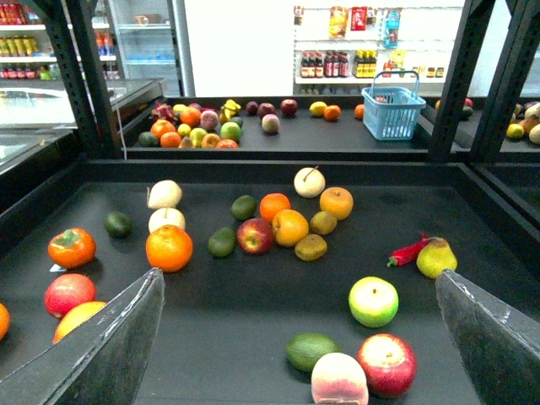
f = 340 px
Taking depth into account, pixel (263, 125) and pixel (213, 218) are 70 centimetres apart.
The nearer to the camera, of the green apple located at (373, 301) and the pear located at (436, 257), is the green apple.
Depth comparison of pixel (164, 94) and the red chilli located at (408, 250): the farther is pixel (164, 94).
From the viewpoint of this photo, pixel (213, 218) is 88 centimetres away.
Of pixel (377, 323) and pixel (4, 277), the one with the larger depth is pixel (4, 277).
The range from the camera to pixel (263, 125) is 146 centimetres.
